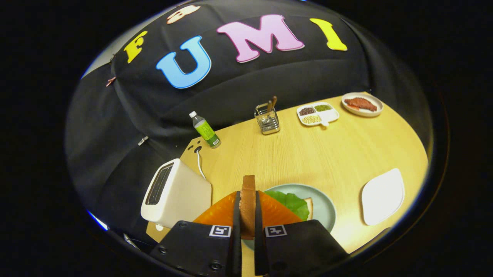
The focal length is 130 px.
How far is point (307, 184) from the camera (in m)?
0.261
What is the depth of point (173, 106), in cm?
64.1
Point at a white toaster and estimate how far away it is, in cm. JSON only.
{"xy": [175, 194], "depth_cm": 20.2}
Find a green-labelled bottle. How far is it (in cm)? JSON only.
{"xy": [206, 130], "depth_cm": 52.3}
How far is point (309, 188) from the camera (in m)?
0.234
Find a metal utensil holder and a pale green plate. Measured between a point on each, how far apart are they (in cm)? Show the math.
Metal utensil holder: pixel (267, 119), depth ≈ 45.6 cm
Pale green plate: pixel (323, 207), depth ≈ 19.0 cm
Offset in the image plane ≈ 26.6 cm
Depth offset = 45.6 - 19.0 = 26.6 cm
Straight-line distance = sqrt(offset in the image plane^2 + depth offset^2) = sqrt(26.6^2 + 26.6^2) = 37.6 cm
